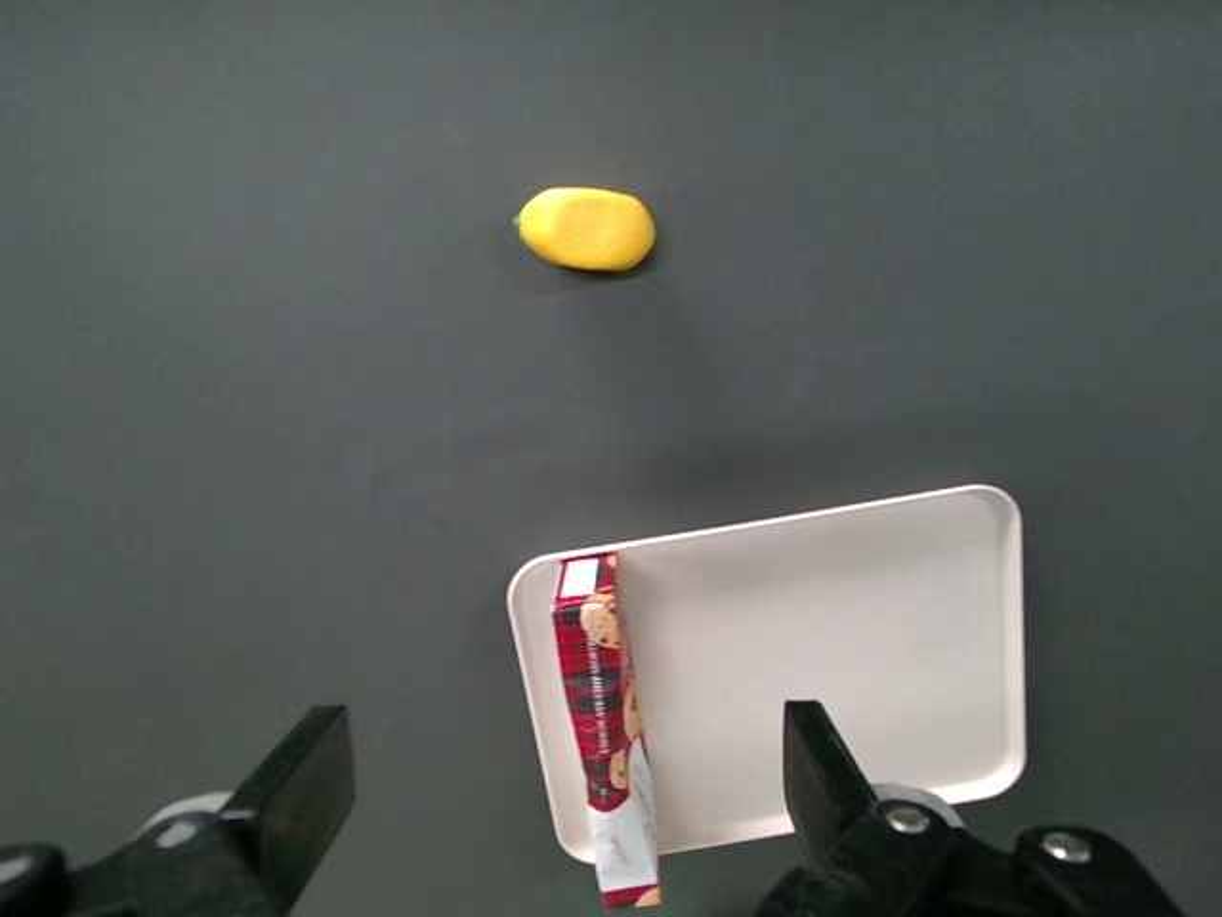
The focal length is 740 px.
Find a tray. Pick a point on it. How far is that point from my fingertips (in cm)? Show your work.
Where the fingertips would meet: pixel (561, 705), depth ≈ 16.3 cm
Tray: pixel (871, 610), depth ≈ 55.6 cm
Forward = object depth - fingertip depth = 55.6 - 16.3 = 39.3 cm
Right of the fingertips ≈ 20.4 cm
Down from the fingertips ≈ 5.4 cm
Distance = sqrt(forward^2 + right^2 + down^2) = sqrt(39.3^2 + 20.4^2 + 5.4^2) = 44.6 cm
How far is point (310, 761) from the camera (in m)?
0.128
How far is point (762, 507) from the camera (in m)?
0.535
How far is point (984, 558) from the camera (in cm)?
55.1
